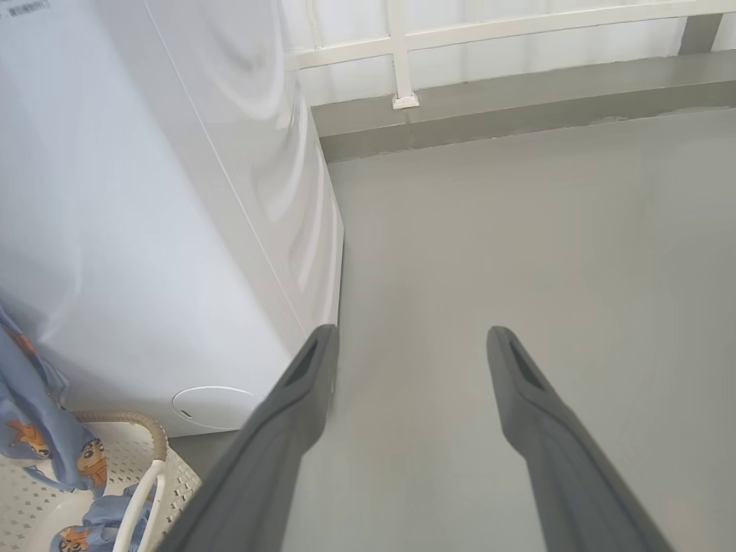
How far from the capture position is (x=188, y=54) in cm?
27.7

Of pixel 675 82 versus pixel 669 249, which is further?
pixel 675 82

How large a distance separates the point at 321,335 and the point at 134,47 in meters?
0.22

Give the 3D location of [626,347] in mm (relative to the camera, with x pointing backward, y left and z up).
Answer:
(-475, -353, -97)

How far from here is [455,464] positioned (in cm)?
41.2

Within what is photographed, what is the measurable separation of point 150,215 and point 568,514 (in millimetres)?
291

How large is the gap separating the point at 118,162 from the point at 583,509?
28.9 cm

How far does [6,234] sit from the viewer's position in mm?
306

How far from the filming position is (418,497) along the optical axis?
1.299 feet

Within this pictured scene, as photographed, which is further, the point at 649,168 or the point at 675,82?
the point at 675,82

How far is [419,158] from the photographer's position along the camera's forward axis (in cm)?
101.5

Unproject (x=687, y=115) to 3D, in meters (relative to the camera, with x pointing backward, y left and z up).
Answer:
(-0.909, -0.820, 0.418)

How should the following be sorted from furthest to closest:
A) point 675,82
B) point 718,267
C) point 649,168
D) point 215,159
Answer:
point 675,82 → point 649,168 → point 718,267 → point 215,159

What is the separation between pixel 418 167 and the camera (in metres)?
0.97

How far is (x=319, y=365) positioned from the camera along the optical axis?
92mm

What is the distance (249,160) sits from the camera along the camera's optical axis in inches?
14.22

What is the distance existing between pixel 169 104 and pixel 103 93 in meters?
0.04

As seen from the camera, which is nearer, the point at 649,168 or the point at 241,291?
the point at 241,291

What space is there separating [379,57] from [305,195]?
0.70m

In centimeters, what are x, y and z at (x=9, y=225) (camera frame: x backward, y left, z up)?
(-30.0, 27.0, 3.8)

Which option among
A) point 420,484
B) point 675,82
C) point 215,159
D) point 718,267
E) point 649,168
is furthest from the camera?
point 675,82

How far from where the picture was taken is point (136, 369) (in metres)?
0.39

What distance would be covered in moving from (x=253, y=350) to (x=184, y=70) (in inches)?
9.19
